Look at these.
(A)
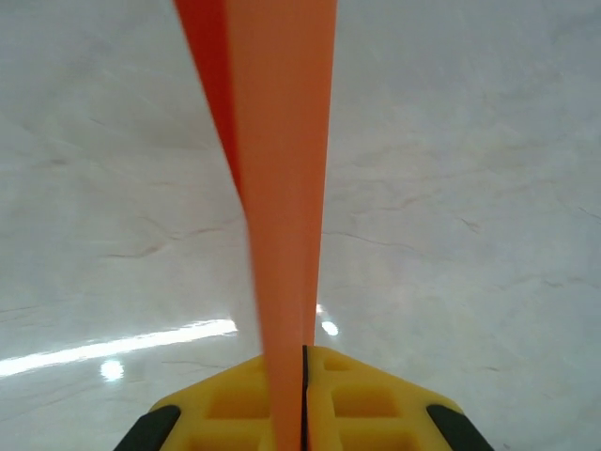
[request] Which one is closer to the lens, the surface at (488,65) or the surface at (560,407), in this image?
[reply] The surface at (488,65)
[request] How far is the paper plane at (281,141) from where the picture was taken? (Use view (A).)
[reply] 186 millimetres
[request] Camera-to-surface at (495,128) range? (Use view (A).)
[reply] 220 millimetres
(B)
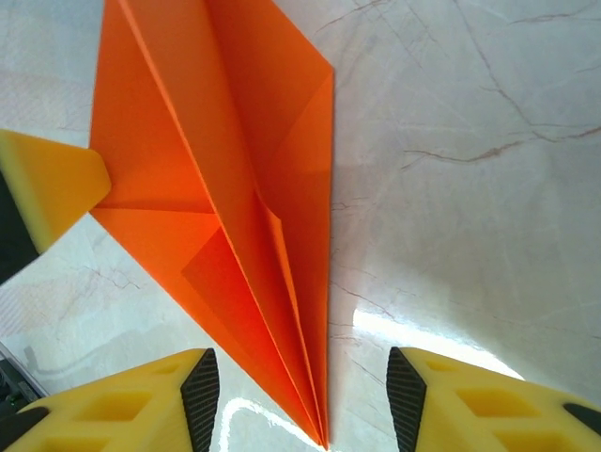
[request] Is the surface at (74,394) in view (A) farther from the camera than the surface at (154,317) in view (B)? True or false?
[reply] False
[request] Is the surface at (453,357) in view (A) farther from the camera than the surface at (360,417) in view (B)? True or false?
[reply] True
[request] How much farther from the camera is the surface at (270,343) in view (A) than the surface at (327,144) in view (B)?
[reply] 83 millimetres
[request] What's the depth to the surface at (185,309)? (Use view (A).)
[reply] 188 millimetres
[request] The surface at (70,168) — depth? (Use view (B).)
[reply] 117 millimetres
